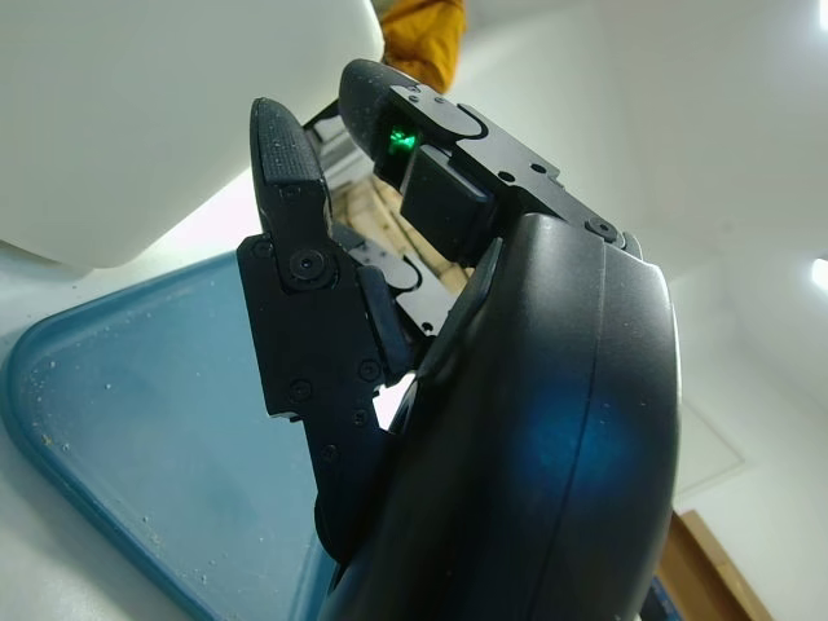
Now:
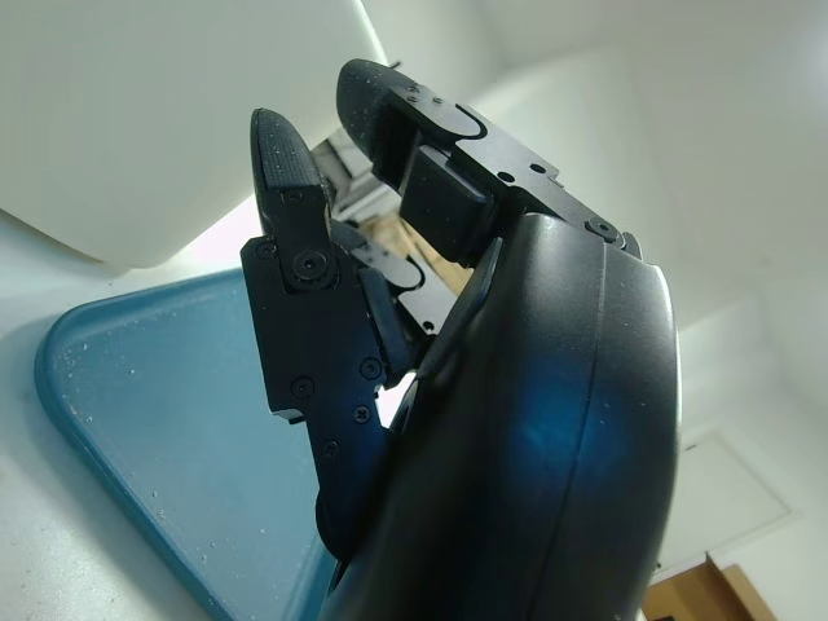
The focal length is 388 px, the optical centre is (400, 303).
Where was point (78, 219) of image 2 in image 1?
[31, 218]
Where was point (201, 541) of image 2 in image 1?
[199, 561]
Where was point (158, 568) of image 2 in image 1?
[157, 597]
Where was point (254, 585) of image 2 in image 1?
[256, 597]
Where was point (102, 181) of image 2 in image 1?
[57, 175]
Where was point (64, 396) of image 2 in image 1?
[34, 425]
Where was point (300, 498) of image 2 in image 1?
[296, 498]
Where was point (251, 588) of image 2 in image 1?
[254, 600]
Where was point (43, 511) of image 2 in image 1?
[26, 556]
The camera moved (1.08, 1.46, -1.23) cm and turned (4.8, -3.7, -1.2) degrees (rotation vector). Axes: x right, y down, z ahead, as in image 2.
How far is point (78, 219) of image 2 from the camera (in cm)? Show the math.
Match in image 1: (31, 218)
Lens distortion: small
With the camera's turn undone = (31, 218) rotated by (-4.8, 3.7, 1.2) degrees = (82, 248)
Disparity in y = 248 - 219 = 29 px
Pixels from centre = 248 - 303 = -55 px
Depth = (focal length * move down - pixels from centre * move ahead) / disparity = (388 * 1.46 - (-55) * (-1.23)) / 29 = (566.48 - 67.65) / 29 = 498.83 / 29 = 17.2 cm
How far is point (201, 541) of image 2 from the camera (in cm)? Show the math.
Match in image 1: (199, 561)
Lens distortion: small
With the camera's turn undone = (199, 561) rotated by (-4.8, 3.7, 1.2) degrees = (213, 597)
Disparity in y = 597 - 541 = 56 px
Pixels from centre = 597 - 303 = 294 px
Depth = (focal length * move down - pixels from centre * move ahead) / disparity = (388 * 1.46 - 294 * (-1.23)) / 56 = (566.48 - (-361.62)) / 56 = 928.1 / 56 = 16.6 cm
